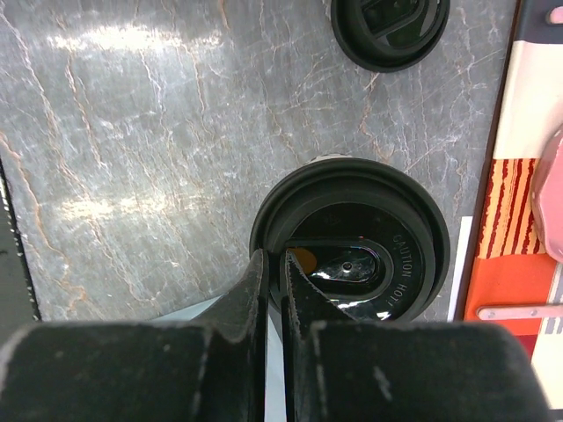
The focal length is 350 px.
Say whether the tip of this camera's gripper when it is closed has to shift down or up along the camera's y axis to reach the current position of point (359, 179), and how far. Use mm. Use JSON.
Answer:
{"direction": "up", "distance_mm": 34}

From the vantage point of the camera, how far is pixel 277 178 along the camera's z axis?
29.1 centimetres

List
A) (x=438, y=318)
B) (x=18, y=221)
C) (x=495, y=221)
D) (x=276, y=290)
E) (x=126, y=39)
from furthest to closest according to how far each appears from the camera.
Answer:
(x=438, y=318)
(x=495, y=221)
(x=18, y=221)
(x=126, y=39)
(x=276, y=290)

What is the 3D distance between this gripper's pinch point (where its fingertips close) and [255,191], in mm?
149

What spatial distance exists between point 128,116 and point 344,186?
0.665 feet

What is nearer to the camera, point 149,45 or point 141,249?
point 149,45

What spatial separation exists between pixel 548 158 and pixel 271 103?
24.2cm

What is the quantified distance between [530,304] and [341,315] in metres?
0.361

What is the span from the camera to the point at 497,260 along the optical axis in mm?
324

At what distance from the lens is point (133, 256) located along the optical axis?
0.299 metres

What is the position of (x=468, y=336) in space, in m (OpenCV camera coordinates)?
(0.019, 0.012, 0.034)

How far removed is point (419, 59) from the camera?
0.265 meters

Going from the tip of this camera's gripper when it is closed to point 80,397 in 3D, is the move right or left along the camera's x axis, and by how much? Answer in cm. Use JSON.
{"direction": "left", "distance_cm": 1.6}

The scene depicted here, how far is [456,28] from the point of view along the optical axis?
268 millimetres

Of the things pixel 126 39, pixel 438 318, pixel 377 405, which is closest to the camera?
pixel 377 405

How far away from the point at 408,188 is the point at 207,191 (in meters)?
0.185

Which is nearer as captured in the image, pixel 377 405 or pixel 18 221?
pixel 377 405

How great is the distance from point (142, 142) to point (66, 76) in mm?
72

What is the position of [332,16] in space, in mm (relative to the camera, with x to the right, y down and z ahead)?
(39, -147, 257)

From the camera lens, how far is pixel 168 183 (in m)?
0.284

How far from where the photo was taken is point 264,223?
0.506ft

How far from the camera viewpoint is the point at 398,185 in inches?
5.74

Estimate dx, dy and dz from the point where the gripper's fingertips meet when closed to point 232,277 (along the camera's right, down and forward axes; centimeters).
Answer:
(-4.1, 3.9, 16.4)

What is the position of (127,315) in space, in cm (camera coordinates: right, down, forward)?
(-14.0, 9.5, 31.5)

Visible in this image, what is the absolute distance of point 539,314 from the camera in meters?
0.337

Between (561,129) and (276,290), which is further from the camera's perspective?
(561,129)

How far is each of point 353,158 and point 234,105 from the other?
0.504ft
